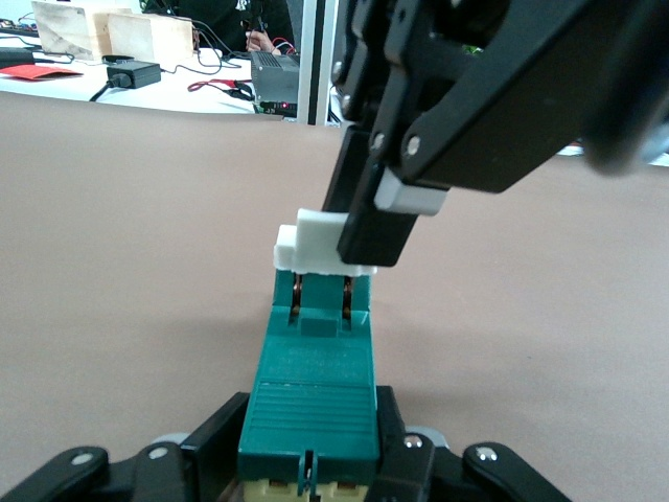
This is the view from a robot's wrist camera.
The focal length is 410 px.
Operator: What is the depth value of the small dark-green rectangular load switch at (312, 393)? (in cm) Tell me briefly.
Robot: The small dark-green rectangular load switch at (312, 393) sits about 13.1cm away.
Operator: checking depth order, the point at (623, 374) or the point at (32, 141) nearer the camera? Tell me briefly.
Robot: That would be the point at (623, 374).
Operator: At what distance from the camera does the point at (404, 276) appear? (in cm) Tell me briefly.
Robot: Roughly 25.8cm from the viewpoint.
